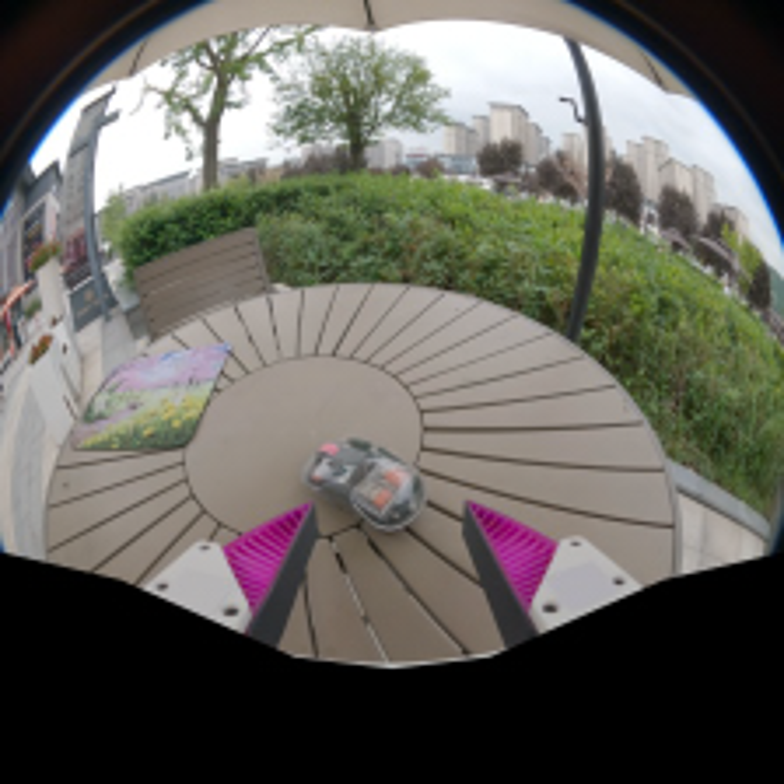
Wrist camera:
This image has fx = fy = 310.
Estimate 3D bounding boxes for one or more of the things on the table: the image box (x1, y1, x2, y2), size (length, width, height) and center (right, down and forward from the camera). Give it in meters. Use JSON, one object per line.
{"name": "clear plastic container", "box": [304, 438, 427, 532], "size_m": [0.092, 0.048, 0.033], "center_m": [-0.021, 0.072, 0.226]}

